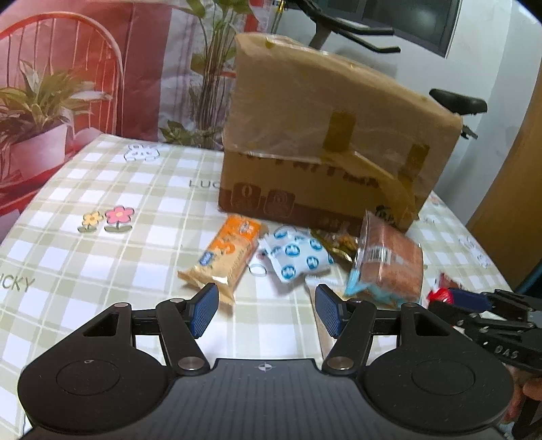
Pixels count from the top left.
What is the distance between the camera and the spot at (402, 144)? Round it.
Roughly 10 in from the viewpoint.
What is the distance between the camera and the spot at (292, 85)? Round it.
Roughly 9 in from the viewpoint.
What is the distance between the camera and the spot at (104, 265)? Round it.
Roughly 9 in from the viewpoint.
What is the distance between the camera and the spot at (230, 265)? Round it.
Roughly 10 in from the viewpoint.
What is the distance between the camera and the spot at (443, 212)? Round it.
Roughly 21 in from the viewpoint.
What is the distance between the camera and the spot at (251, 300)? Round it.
Roughly 10 in from the viewpoint.
